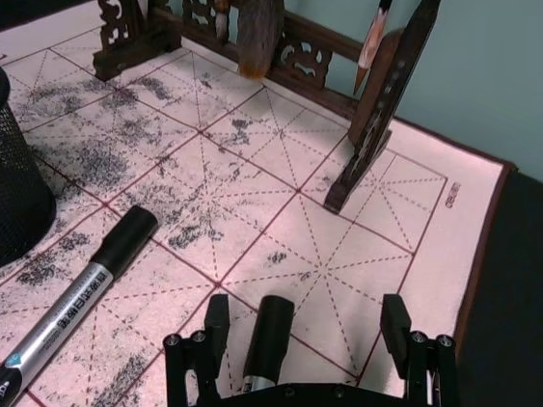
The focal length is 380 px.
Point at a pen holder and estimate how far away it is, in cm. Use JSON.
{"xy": [6, 186], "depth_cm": 20.3}
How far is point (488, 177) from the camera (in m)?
0.34
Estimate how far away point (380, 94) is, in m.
0.25
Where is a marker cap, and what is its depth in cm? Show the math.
Position in the image: (268, 329)
Edges: (260, 376), (281, 297)
Size in pixels = √((281 - 260)² + (376 - 297)²) = 82 px
Physical size ≈ 4.3 cm
Depth = focal length · physical size / size in pixels = 380 · 4.3 / 82 = 19.9 cm
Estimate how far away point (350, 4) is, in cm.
35.8
